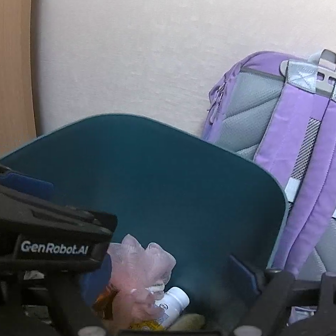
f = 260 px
[request] Estimate the camera's range to the small white bottle near (173, 304).
[reply] 13.6 inches
[request] checking depth order, the spot at pixel (334, 253) or the spot at pixel (45, 42) nearer the camera?
[reply] The spot at pixel (334, 253)
[request] Work out how far the spot at pixel (280, 213) is from the camera's viewpoint.
[reply] 7.6 inches
[request] Does the camera see the spot at pixel (17, 231) at a greater distance than the spot at pixel (146, 0)?
[reply] No
[request] What's the distance from my viewpoint to the spot at pixel (333, 117)?
[reply] 12.9 inches
[request] depth of the spot at pixel (190, 281)
[reply] 13.6 inches
